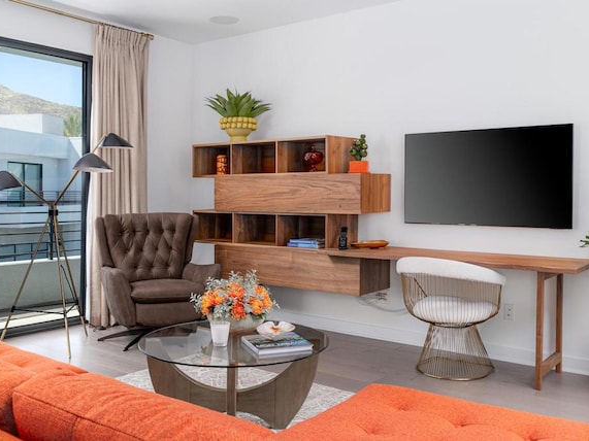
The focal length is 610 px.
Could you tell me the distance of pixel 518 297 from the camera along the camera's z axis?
4.24 meters

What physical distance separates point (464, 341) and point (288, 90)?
263 cm

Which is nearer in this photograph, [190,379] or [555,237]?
[190,379]

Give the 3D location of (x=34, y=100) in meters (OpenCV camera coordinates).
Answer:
(-2.15, -0.99, 5.05)

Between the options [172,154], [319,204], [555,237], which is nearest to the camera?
[555,237]

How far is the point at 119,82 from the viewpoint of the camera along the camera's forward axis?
543 centimetres

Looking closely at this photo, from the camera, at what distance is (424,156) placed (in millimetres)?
4575

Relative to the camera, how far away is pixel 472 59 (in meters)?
4.39

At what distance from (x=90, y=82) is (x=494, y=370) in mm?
4052

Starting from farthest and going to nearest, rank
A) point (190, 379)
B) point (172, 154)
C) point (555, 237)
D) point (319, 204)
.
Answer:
point (172, 154), point (319, 204), point (555, 237), point (190, 379)

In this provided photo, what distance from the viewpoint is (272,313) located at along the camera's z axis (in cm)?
564

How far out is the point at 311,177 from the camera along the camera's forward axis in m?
4.83

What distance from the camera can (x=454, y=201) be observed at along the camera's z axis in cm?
444

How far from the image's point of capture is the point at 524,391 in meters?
3.61

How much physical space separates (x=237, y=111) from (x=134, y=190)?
1.18 metres

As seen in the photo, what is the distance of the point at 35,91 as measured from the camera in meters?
5.06

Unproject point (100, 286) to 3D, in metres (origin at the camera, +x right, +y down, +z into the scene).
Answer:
(-1.68, 0.58, 5.30)

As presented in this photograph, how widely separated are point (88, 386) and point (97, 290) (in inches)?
171

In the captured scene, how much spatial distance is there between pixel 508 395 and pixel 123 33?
4328mm

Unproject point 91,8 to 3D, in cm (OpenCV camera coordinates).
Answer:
(-170, -178, 511)

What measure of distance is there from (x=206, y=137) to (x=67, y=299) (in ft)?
6.65

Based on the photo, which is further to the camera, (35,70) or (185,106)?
(185,106)
